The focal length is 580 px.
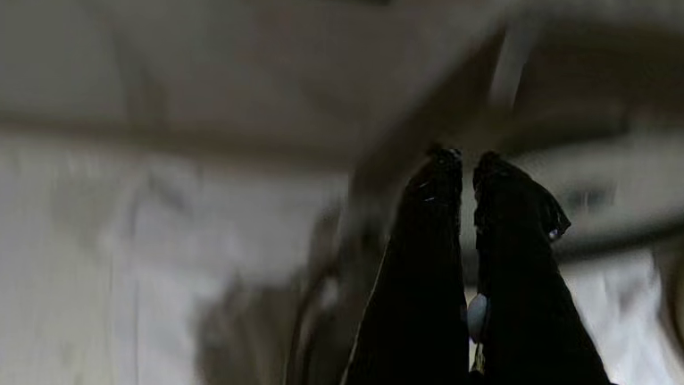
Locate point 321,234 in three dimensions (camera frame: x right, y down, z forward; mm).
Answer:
(-21, 47, 644)

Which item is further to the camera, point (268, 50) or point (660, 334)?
point (660, 334)

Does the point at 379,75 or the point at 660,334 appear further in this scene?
the point at 660,334

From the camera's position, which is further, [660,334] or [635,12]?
[660,334]

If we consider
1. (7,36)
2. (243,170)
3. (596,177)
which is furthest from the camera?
(243,170)

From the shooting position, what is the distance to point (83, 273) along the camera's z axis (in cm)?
56.3

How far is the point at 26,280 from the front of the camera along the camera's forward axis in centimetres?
54.5

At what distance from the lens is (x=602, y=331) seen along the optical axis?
27.86 inches

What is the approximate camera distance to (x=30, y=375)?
1.652 feet

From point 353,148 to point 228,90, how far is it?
0.15m

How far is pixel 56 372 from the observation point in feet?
1.67

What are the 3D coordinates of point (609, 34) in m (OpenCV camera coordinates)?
(0.112, -0.066, 0.234)

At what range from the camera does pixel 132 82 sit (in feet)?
1.77

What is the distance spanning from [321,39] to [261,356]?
11.91 inches

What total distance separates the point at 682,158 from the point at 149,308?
46.8 cm

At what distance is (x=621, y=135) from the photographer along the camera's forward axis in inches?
10.37

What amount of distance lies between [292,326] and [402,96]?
256mm

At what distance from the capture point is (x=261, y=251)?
608 millimetres

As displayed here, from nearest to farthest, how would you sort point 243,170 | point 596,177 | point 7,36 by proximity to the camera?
point 596,177 < point 7,36 < point 243,170

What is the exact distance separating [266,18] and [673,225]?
35.9 centimetres

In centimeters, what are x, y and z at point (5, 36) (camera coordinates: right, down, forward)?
(-26.0, -12.1, 48.4)

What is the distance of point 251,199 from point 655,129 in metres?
0.46

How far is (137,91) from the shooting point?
547 mm
